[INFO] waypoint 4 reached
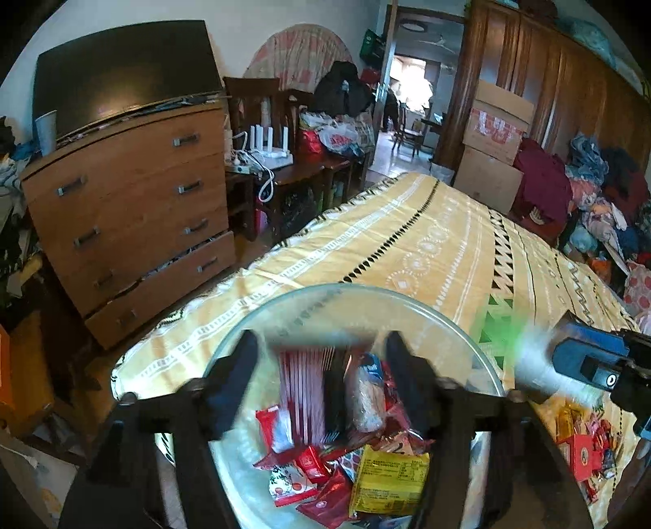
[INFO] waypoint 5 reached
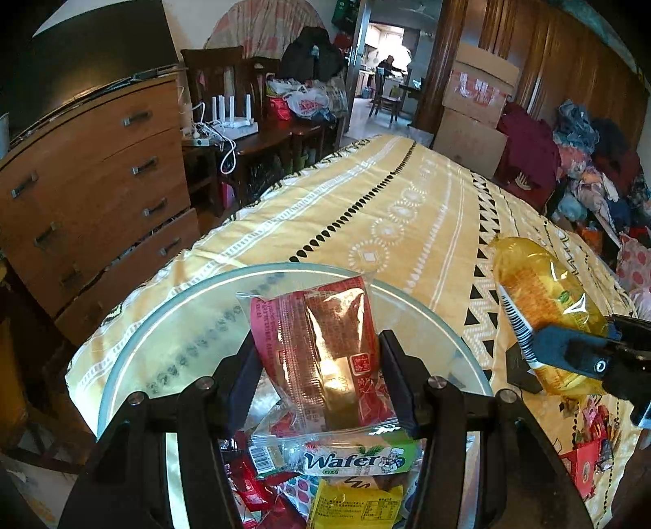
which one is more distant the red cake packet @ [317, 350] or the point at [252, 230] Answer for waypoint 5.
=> The point at [252, 230] lies farther out.
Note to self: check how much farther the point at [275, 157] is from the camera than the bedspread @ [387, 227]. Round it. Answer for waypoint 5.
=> My estimate is 0.69 metres.
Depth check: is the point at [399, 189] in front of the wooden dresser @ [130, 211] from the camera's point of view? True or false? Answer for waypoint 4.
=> False.
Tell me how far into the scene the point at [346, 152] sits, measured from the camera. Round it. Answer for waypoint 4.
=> 1.57 metres.
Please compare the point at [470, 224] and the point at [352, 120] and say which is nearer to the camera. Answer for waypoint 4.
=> The point at [470, 224] is closer.
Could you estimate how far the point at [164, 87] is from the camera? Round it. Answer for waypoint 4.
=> About 0.62 metres.
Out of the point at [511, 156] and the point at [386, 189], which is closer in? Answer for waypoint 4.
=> The point at [386, 189] is nearer.
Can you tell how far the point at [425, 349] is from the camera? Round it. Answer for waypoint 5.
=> Estimated at 0.25 metres.
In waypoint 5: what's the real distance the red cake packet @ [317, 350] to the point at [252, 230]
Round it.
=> About 0.38 metres apart.
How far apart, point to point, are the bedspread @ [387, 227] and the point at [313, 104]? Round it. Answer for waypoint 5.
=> approx 1.31 metres
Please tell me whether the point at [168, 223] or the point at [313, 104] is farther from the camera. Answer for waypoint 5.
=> The point at [313, 104] is further.
